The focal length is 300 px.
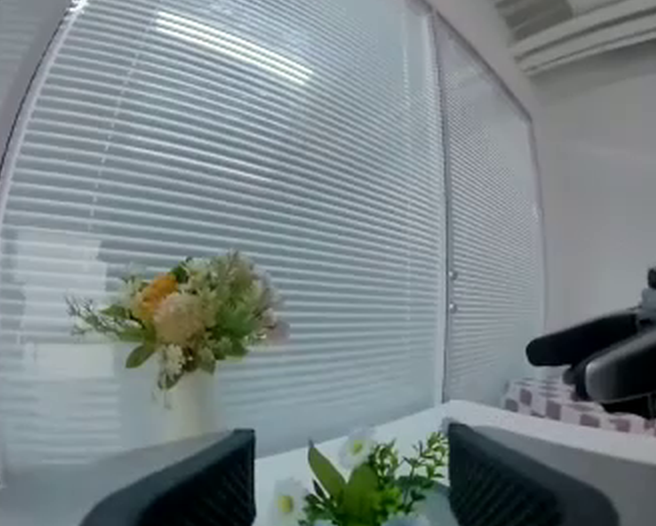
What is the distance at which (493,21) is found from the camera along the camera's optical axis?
4.710 ft

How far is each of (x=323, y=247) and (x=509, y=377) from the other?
1.047m

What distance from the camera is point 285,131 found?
60.8 cm

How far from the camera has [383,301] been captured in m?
0.731

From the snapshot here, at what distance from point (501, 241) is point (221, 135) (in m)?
1.097

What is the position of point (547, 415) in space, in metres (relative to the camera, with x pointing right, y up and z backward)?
(0.731, -0.506, -0.778)

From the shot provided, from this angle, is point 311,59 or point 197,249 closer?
point 197,249

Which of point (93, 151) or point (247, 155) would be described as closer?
point (93, 151)

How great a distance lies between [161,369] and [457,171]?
1.024m

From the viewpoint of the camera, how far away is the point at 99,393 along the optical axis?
0.370 m

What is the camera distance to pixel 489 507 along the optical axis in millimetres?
57

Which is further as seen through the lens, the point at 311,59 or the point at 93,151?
the point at 311,59

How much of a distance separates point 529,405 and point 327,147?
1089mm

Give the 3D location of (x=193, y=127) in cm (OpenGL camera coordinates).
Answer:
(-24.2, 24.4, -49.8)

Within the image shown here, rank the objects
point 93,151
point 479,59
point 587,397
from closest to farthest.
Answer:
point 587,397
point 93,151
point 479,59

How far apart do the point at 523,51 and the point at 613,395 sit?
2248mm

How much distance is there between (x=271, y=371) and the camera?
54.4 cm

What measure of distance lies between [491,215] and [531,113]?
1.085 m

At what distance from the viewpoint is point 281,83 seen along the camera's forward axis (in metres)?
0.610

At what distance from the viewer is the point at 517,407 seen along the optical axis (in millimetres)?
939

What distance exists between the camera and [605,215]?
1.318 m

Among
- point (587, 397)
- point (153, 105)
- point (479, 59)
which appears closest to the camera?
point (587, 397)

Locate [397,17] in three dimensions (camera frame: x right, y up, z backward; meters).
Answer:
(0.226, 0.884, -0.896)
